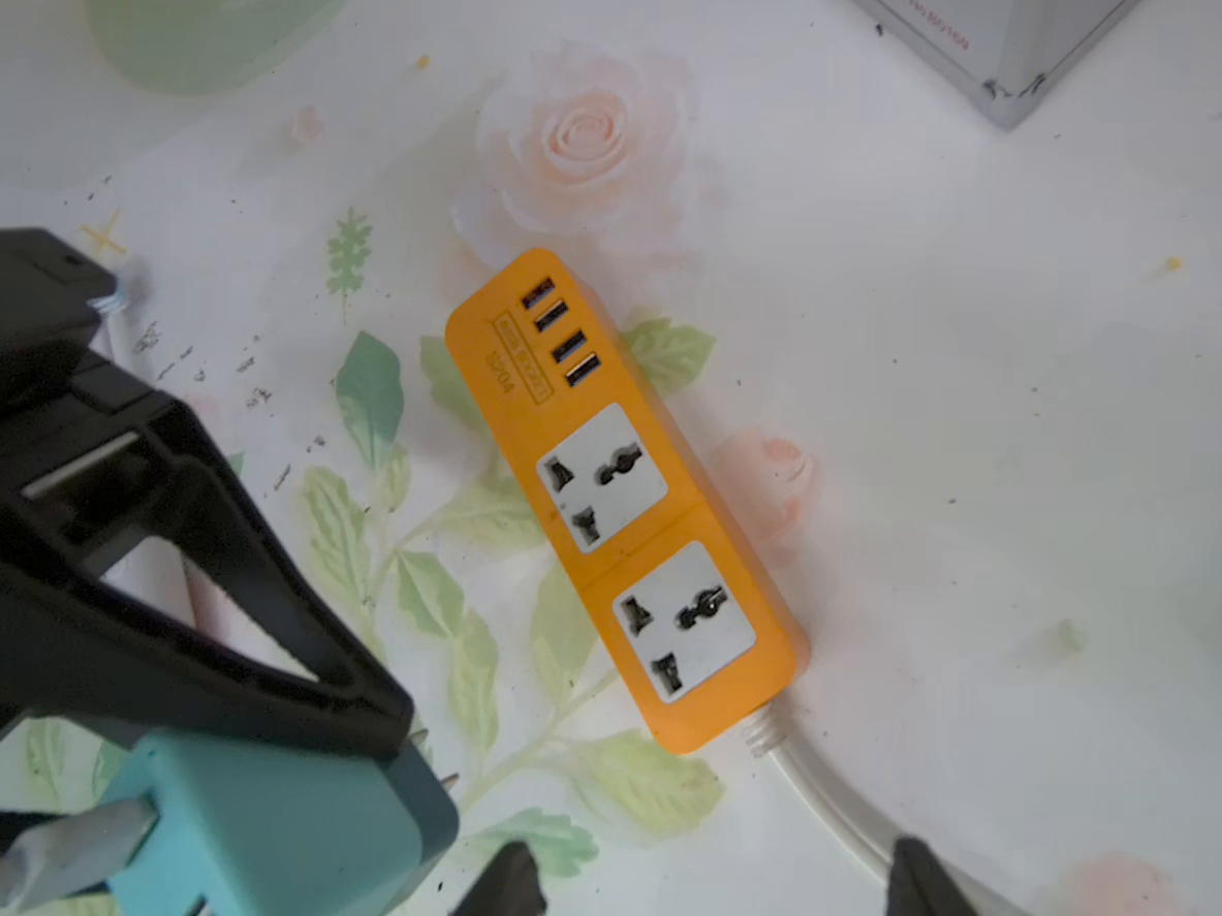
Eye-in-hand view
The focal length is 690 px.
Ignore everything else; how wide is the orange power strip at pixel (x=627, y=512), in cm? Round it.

~5 cm.

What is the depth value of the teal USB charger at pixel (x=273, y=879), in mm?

~107 mm.

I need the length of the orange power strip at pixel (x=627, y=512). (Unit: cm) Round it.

~16 cm.

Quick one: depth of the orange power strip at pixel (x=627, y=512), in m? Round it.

~0.22 m.

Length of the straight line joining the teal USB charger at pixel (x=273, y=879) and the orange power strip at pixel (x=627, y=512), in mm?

~126 mm.

